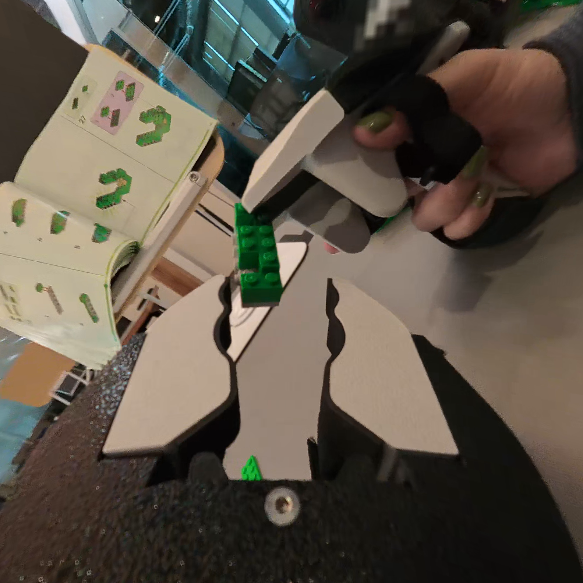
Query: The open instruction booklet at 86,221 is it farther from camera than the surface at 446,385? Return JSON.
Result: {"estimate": true}
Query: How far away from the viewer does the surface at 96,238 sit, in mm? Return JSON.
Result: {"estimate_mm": 321}
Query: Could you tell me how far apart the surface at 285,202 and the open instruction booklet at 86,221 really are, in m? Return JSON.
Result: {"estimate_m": 0.294}
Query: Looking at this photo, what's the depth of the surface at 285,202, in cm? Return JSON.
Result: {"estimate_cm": 15.7}
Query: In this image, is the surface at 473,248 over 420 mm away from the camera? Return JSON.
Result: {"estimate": false}
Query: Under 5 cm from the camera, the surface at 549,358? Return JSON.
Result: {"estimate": false}
